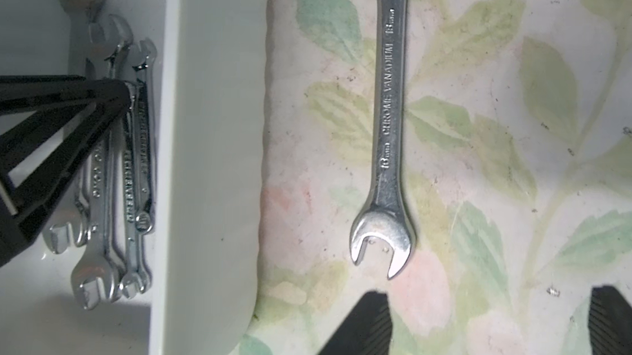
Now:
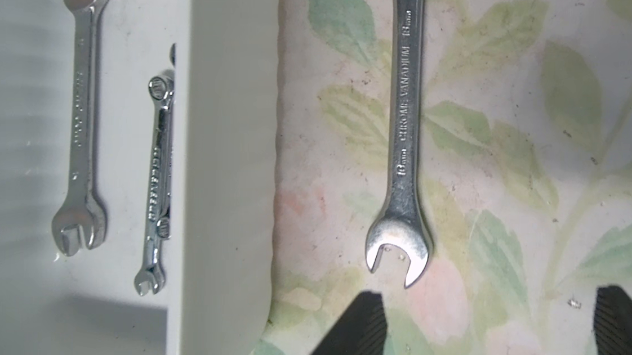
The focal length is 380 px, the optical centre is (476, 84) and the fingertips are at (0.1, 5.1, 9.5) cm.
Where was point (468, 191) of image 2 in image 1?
[450, 183]
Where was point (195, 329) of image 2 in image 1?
[178, 325]
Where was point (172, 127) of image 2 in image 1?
[161, 127]
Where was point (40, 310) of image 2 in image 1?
[28, 312]
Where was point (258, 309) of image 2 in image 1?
[244, 304]
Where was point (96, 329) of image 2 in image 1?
[81, 330]
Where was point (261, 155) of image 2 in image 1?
[248, 151]
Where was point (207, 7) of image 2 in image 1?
[195, 3]
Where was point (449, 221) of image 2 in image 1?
[431, 213]
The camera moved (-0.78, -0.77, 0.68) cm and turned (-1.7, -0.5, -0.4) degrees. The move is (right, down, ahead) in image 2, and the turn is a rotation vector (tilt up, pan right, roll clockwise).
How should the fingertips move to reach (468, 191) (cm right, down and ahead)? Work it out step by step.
Match in image 1: (450, 183)
Lens distortion: small
With the camera's turn undone = (450, 183) rotated by (1.7, 0.5, 0.4) degrees = (453, 171)
Shift in y = 171 - 191 = -20 px
Pixels from centre = 171 - 84 = 87 px
Depth = (focal length · move down - pixels from centre · move ahead) / shift = (380 · (-0.77) - 87 · 0.68) / (-20) = (-292.6 - 59.16) / (-20) = -351.76 / (-20) = 17.6 cm
Right of the camera ≈ -0.4 cm
Down from the camera ≈ 4.6 cm
Offset = (right, down, depth) - fingertips = (-0.4, 4.6, 17.6) - (0.1, 5.1, 9.5) = (-0.5, -0.5, 8.1) cm
Between the fingers? no
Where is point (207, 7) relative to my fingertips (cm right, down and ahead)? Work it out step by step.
Match in image 1: (195, 3)
Lens distortion: small
With the camera's turn undone = (195, 3) rotated by (1.7, 0.5, 0.4) degrees = (199, -10)
Shift in y = -10 - 7 = -17 px
Pixels from centre = -10 - 84 = -94 px
Depth = (focal length · move down - pixels from centre · move ahead) / shift = (380 · (-0.77) - (-94) · 0.68) / (-17) = (-292.6 - (-63.92)) / (-17) = -228.68 / (-17) = 13.5 cm
Right of the camera = (x - centre x) · depth / focal length = (207 - 476) · 13.5 / 380 = -9.6 cm
Down from the camera = (y - centre y) · depth / focal length = (7 - 84) · 13.5 / 380 = -2.7 cm
Offset = (right, down, depth) - fingertips = (-9.6, -2.7, 13.5) - (0.1, 5.1, 9.5) = (-9.7, -7.8, 4.0) cm
Between the fingers? no
